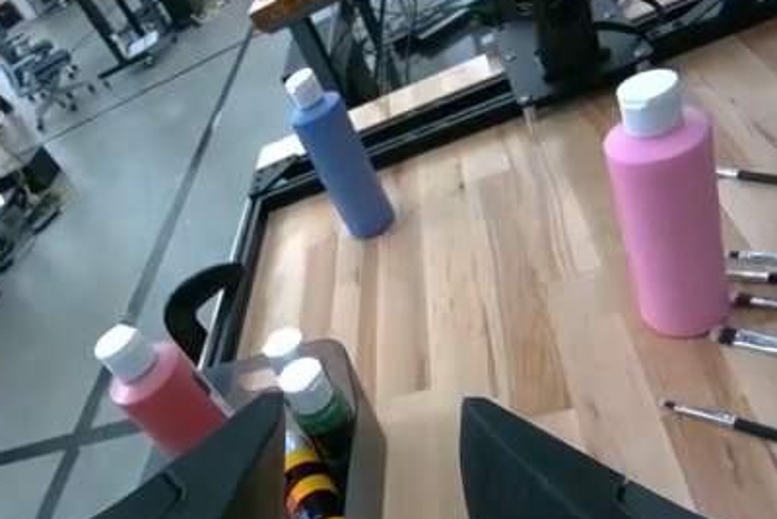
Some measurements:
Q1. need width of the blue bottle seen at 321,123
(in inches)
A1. Looks like 1.9 inches.

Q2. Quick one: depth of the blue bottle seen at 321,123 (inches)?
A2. Looks like 21.6 inches.

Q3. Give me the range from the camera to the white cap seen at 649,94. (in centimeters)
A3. Approximately 30.0 centimeters.

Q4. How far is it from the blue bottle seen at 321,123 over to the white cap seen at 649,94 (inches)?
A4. I get 11.9 inches.

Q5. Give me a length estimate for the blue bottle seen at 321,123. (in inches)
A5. I'd guess 6.6 inches.

